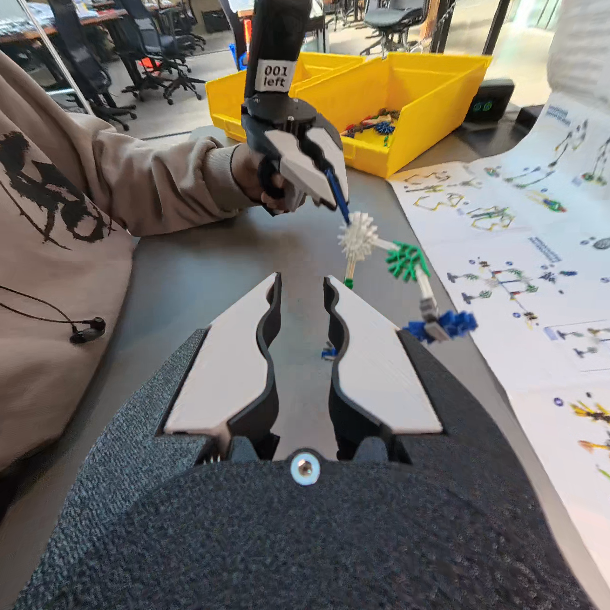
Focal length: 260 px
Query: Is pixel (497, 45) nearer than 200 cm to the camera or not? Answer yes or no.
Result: No.
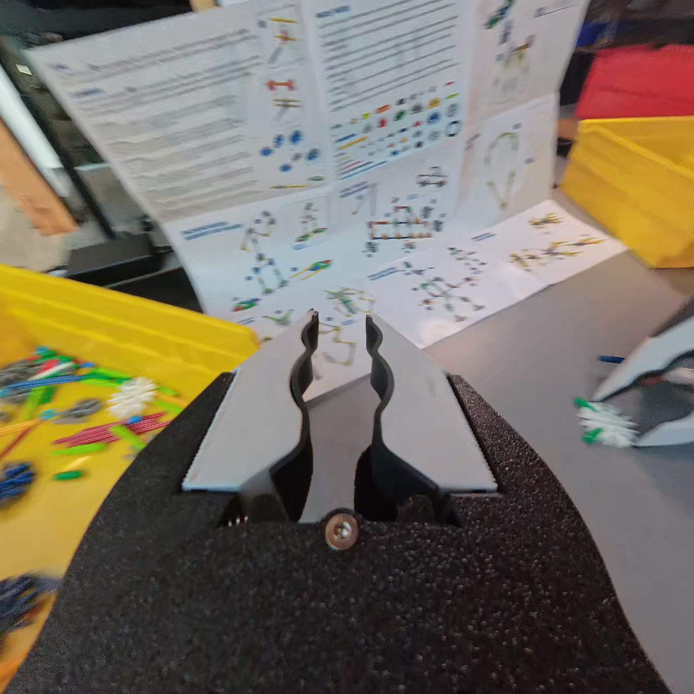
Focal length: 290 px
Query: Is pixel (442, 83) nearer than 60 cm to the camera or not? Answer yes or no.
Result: Yes.
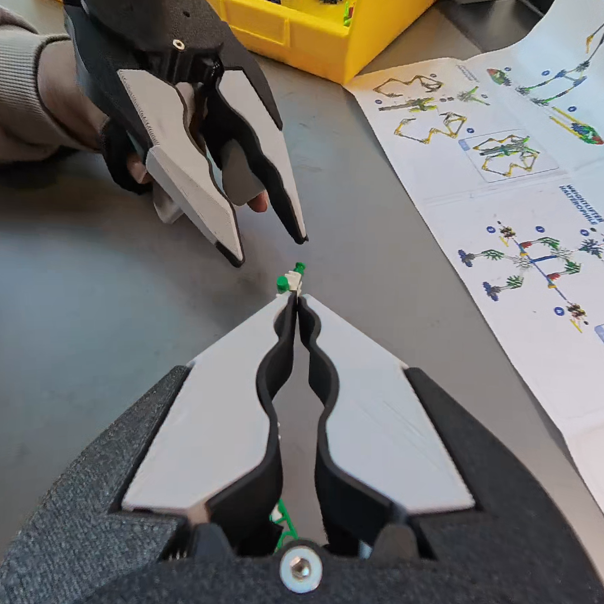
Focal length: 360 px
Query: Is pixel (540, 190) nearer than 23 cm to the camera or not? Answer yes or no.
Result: No.
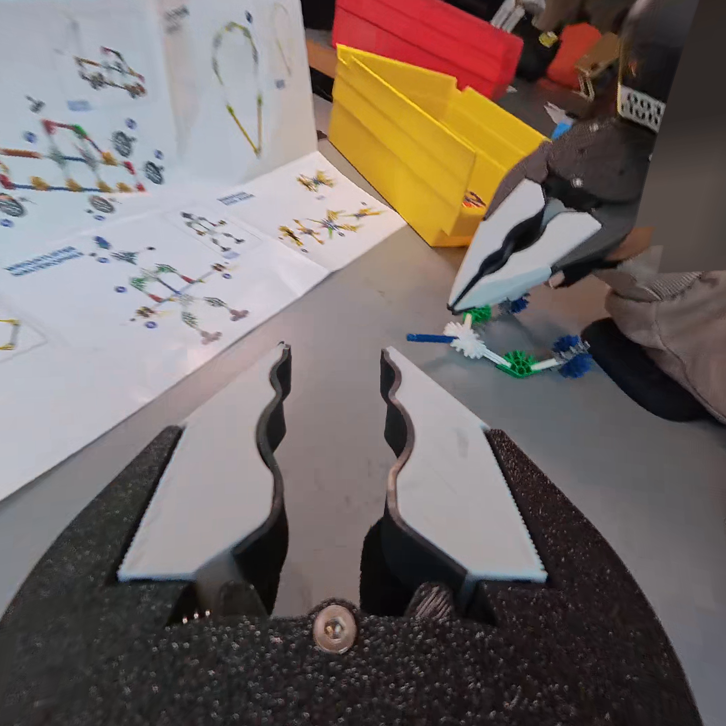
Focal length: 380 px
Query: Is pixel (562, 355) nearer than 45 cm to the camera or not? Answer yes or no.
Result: Yes.
